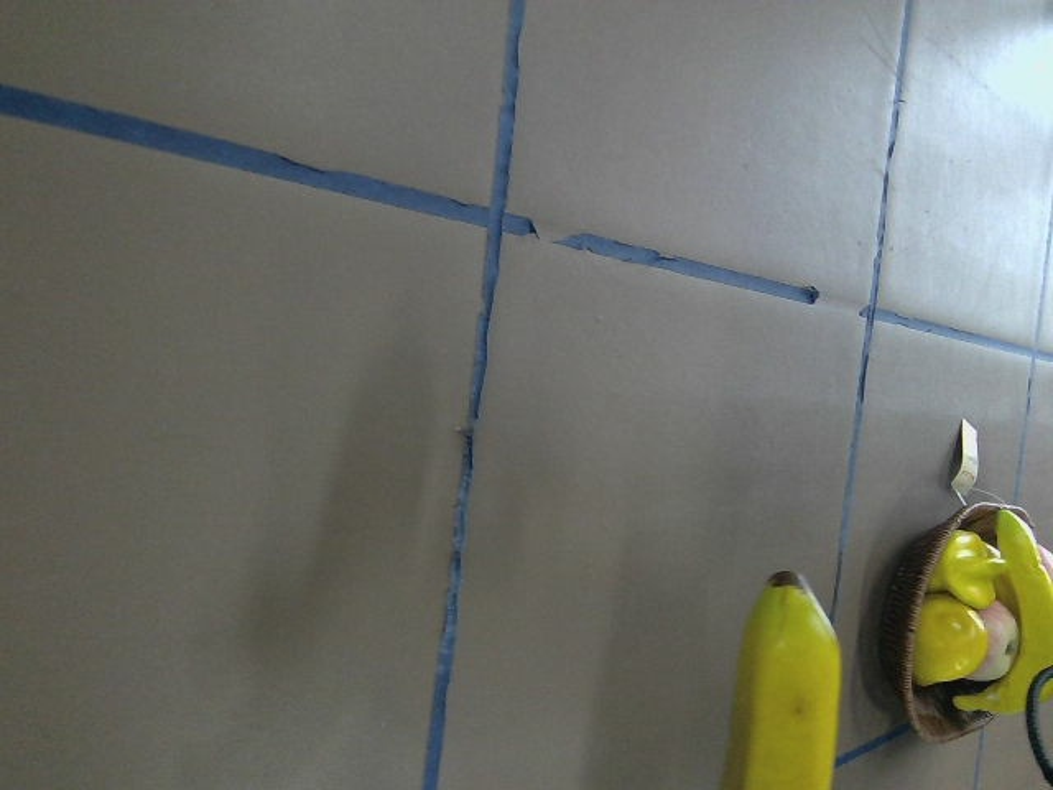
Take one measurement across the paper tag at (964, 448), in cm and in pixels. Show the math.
Physical span: about 7.8 cm
Edges: (964, 420), (964, 496)
Span in the image = 496 - 420 = 76 px
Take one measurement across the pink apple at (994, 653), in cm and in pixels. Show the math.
Physical span: about 7.0 cm
Edges: (990, 680), (1003, 606)
Span in the image = sqrt((1003 - 990)^2 + (680 - 606)^2) = 75 px
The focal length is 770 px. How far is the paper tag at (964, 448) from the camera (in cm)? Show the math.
Distance = focal length * physical span / span in the image = 770 * 7.8 / 76 = 79.0 cm
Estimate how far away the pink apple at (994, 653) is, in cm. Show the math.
Distance = focal length * physical span / span in the image = 770 * 7.0 / 75 = 71.9 cm
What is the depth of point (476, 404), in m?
0.391
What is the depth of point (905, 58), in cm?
63.6
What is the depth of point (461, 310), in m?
0.380
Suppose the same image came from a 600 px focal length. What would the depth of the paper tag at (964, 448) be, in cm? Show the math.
Distance = focal length * physical span / span in the image = 600 * 7.8 / 76 = 61.6 cm
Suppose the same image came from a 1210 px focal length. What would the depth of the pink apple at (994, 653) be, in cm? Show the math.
Distance = focal length * physical span / span in the image = 1210 * 7.0 / 75 = 112.9 cm
